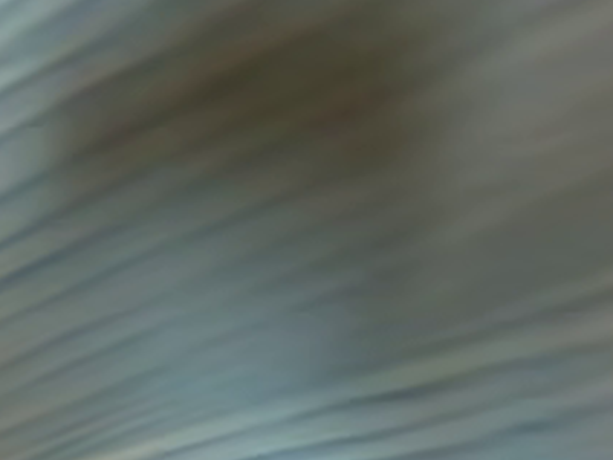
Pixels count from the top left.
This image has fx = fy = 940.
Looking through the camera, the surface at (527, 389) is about 0.235 m away.
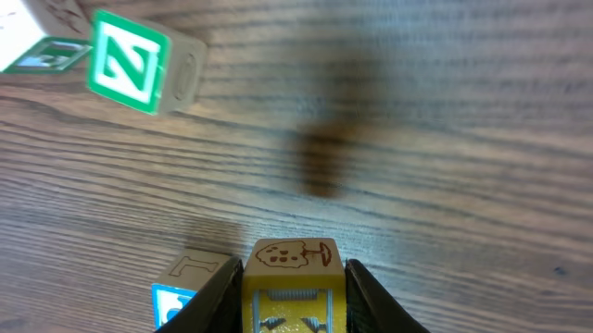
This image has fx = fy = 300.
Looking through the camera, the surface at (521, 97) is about 0.117 m away.
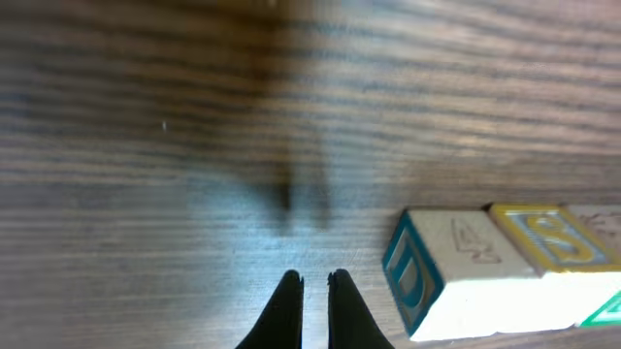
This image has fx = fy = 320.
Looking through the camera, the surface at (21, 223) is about 0.087 m away.
